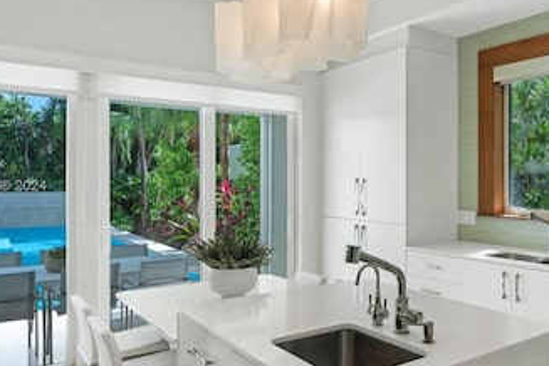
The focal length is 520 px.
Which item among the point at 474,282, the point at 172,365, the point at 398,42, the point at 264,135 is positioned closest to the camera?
the point at 172,365

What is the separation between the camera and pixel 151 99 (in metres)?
4.33

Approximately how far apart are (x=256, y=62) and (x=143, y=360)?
60.3 inches

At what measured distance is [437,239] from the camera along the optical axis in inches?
156

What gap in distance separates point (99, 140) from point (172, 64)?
789 millimetres

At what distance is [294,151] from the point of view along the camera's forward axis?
4947mm

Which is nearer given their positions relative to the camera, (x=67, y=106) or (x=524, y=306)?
(x=524, y=306)

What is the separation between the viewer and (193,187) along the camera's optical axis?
15.0 ft

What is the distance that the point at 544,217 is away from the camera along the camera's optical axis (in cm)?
340

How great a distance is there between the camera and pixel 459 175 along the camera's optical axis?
4071 mm

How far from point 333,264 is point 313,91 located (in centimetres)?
162

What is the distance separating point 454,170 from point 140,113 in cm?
256

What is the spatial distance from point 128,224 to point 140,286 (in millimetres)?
509

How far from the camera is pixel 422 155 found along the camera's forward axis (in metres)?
3.88

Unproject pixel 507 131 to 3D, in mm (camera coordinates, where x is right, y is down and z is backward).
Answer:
(1829, -405, -3787)

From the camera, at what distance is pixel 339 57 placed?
218 cm

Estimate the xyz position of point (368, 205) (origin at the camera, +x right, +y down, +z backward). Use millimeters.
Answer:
(792, 187, -4206)

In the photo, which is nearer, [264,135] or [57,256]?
[57,256]

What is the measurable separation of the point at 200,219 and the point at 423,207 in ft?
6.20

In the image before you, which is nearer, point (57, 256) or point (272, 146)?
point (57, 256)

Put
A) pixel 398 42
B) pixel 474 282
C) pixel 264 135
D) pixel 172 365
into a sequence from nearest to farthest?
pixel 172 365
pixel 474 282
pixel 398 42
pixel 264 135

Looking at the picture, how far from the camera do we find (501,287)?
300 centimetres

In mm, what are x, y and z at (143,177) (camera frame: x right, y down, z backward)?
(-998, -46, -4365)
